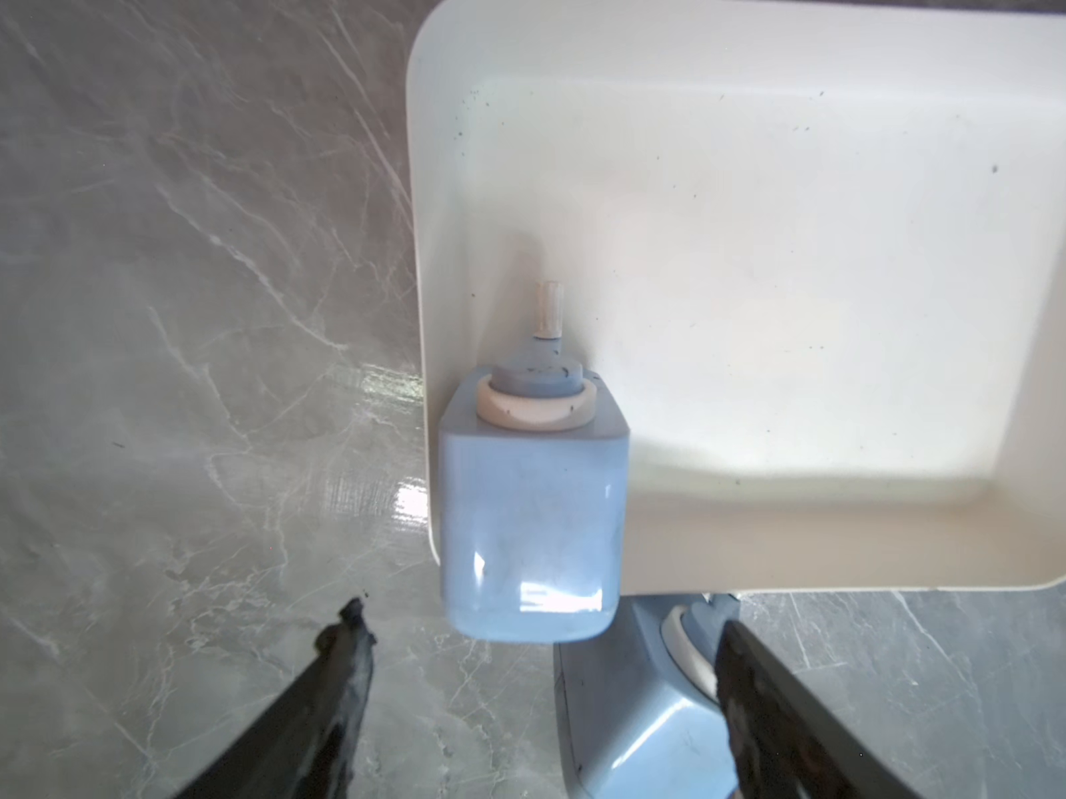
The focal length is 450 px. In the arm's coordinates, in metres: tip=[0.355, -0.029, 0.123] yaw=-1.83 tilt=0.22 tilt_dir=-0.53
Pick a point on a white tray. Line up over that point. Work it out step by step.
White tray: pixel (861, 220)
Where the gripper would land: (542, 561)
Gap right in the image ≈ 0.134 m
Gap up in the image ≈ 0.089 m
Image right, in the arm's axes = (cos(yaw), sin(yaw)) = (cos(-1.83), sin(-1.83)) = (-0.256, -0.967)
Image up, in the arm's axes = (-sin(yaw), cos(yaw)) = (0.967, -0.256)
Move = gap right · image right + gap up · image up = 0.134 · (-0.256, -0.967) + 0.089 · (0.967, -0.256) = (0.052, -0.152) m
Goal = tip + move = (0.355, -0.029) + (0.052, -0.152) = (0.407, -0.181) m
Length of the move = √(0.052² + (-0.152)²) = 0.161 m
Lined up to begin with (within 0.02 m)? 0.161 ≥ 0.02, so no
